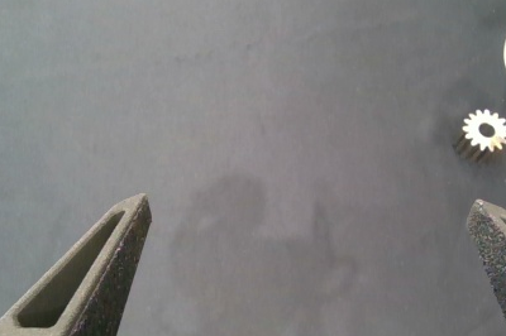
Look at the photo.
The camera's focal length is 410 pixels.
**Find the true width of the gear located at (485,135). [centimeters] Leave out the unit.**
3.6

